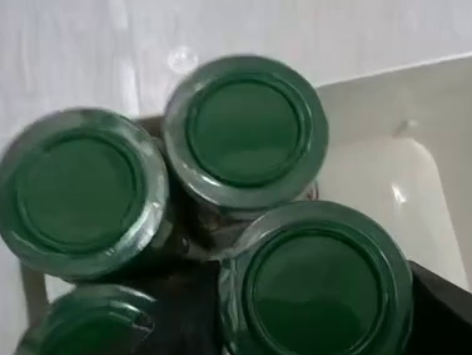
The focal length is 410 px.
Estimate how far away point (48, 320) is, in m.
0.10
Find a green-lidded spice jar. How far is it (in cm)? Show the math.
Pixel: (318, 301)
Opposite edges: (220, 302), (412, 302)
Apparent size = 412 - 220 = 192 px
Physical size ≈ 4.1 cm
Depth = focal length · physical size / apparent size = 410 · 4.1 / 192 = 8.8 cm
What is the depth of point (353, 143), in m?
0.22
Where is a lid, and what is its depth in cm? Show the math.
Pixel: (82, 171)
Opposite edges: (32, 265), (121, 116)
Apparent size = √((121 - 32)² + (265 - 116)²) = 174 px
Physical size ≈ 4.2 cm
Depth = focal length · physical size / apparent size = 410 · 4.2 / 174 = 9.9 cm
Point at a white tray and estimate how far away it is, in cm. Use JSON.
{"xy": [435, 121], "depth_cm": 23.0}
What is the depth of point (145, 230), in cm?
9.8
